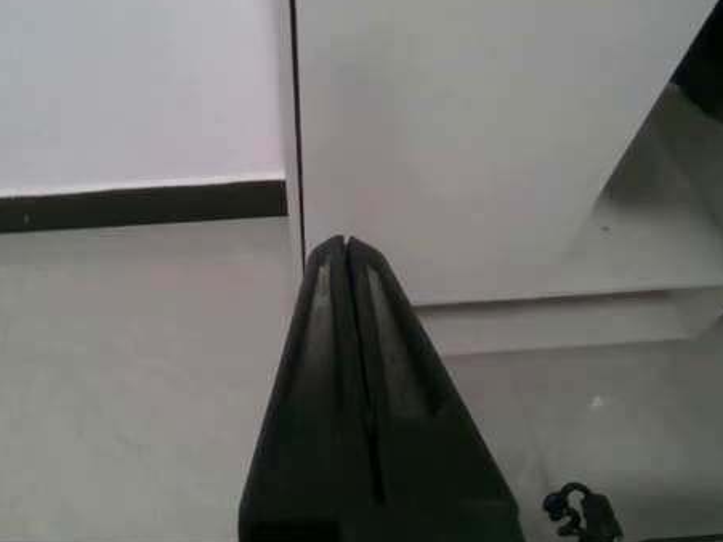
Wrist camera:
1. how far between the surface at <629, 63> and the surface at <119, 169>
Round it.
The distance is about 22 inches.
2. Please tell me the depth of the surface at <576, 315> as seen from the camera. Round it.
27 inches or so.
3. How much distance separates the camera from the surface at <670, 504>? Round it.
The depth is 23 inches.
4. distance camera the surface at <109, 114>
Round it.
It's roughly 23 inches from the lens.
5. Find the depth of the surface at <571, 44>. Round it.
13 inches or so.
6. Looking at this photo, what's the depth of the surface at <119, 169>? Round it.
26 inches, roughly.
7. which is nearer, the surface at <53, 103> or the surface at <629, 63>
the surface at <629, 63>
